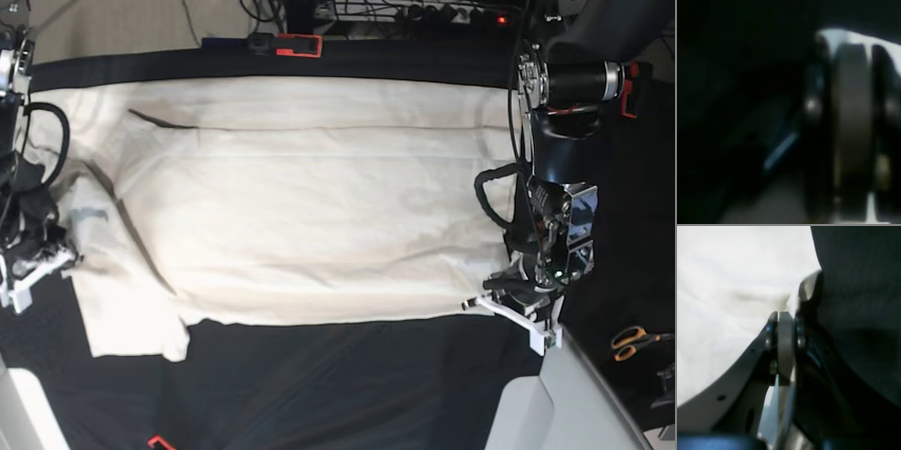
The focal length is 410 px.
> Determine the distance from the surface at <883, 39> to the surface at <884, 18>.
9mm
> Which has the larger distance to the camera, the surface at <692, 38> or the surface at <850, 168>?
the surface at <692, 38>
> Depth estimate for the surface at <759, 62>, please.
166mm
> Report the depth value at the surface at <719, 12>.
168mm
